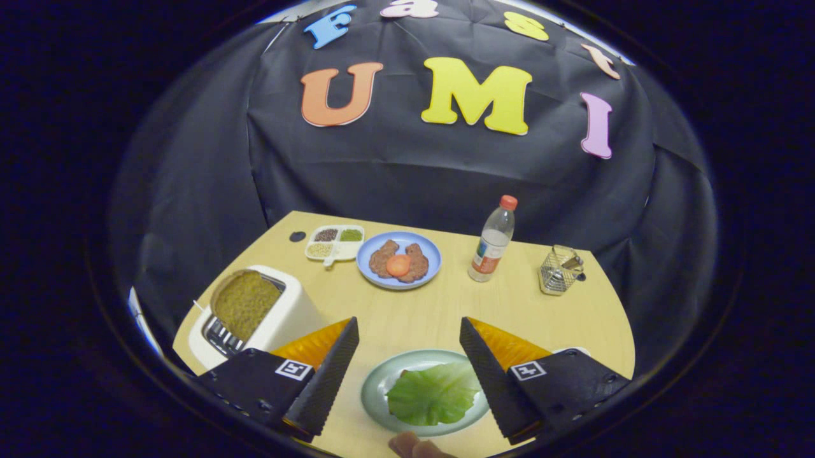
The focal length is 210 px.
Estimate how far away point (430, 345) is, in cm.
31.0
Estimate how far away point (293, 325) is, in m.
0.185
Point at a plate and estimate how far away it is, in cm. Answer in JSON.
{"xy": [403, 237], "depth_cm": 56.9}
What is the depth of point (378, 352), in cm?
28.9
